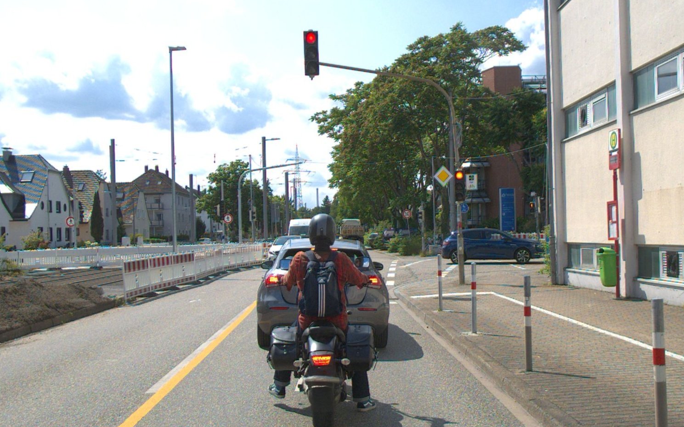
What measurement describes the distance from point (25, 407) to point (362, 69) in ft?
48.6

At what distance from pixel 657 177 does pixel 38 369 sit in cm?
1069

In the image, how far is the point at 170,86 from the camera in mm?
29339

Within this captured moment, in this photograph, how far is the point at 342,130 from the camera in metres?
67.5

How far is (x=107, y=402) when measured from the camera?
22.7 ft

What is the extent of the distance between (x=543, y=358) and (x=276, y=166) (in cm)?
3874

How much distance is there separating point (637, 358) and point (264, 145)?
166ft

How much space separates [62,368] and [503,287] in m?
11.9

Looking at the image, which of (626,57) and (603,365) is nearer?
(603,365)

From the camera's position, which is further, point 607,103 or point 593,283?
point 593,283

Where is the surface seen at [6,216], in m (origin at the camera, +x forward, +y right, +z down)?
(67.92, -30.40, 0.27)

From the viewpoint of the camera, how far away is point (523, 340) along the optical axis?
9675 millimetres

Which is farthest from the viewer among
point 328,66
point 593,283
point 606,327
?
point 328,66

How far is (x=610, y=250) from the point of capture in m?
14.4

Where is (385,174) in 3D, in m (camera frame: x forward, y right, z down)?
(75.07, 4.38, -3.75)

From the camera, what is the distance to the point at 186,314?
15020 millimetres

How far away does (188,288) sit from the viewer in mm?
23310

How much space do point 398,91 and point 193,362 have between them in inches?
1689

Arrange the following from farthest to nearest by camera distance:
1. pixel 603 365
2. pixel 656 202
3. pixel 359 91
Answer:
pixel 359 91, pixel 656 202, pixel 603 365

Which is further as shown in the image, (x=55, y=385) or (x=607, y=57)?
(x=607, y=57)

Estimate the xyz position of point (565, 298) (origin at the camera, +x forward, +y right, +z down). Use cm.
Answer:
(1491, 453, 165)

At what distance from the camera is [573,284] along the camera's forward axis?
59.2 feet

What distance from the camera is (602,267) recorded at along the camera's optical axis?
47.4 feet
